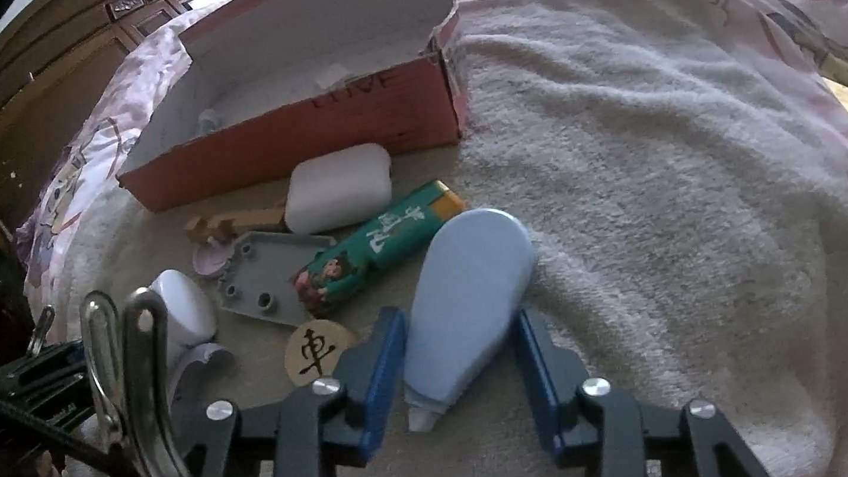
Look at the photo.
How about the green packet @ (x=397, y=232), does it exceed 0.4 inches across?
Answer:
Yes.
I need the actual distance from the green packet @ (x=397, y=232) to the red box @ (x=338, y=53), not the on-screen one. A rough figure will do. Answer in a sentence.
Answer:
The real-world distance between the green packet @ (x=397, y=232) and the red box @ (x=338, y=53) is approximately 9 inches.
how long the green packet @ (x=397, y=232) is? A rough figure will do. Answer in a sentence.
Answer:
In real life, the green packet @ (x=397, y=232) is about 3 inches long.
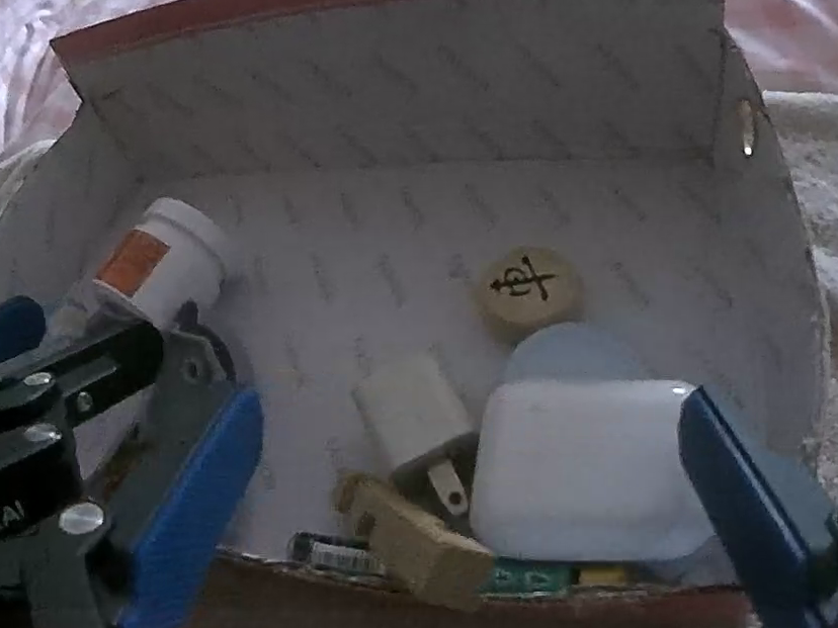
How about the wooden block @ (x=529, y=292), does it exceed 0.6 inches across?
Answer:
Yes.
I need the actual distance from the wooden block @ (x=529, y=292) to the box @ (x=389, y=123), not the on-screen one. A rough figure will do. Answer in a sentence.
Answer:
The real-world distance between the wooden block @ (x=529, y=292) and the box @ (x=389, y=123) is approximately 4 inches.
